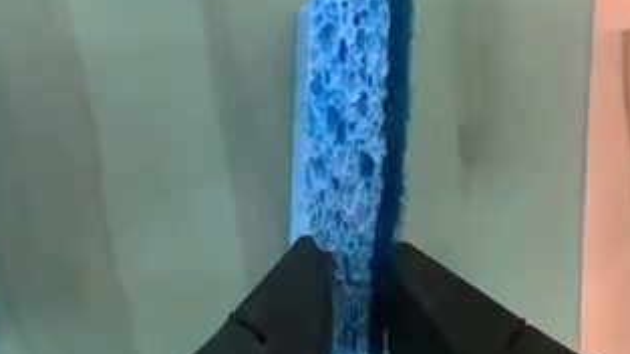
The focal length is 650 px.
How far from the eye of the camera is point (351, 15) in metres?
0.10

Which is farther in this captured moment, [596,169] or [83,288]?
[596,169]

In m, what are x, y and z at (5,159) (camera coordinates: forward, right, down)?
(0.226, -0.108, -0.006)

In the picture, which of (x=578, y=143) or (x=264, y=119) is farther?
(x=578, y=143)

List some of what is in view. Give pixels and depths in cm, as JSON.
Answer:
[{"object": "blue sponge", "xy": [357, 69], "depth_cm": 10.1}, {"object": "translucent green tray", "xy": [139, 89], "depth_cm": 23.1}]

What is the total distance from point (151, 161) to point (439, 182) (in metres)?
0.11

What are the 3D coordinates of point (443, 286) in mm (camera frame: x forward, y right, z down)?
(87, 17, 14)

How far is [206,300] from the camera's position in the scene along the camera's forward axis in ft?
0.81

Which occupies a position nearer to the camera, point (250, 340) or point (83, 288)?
point (250, 340)

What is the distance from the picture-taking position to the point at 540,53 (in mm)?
259

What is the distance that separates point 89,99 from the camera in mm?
228

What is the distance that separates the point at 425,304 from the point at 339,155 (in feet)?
0.10

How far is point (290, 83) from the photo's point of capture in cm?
24.1

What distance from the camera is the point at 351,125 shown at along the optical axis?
10.1cm

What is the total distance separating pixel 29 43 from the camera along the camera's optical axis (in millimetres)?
221

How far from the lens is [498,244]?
26.9cm

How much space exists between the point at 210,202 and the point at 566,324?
16.1 cm
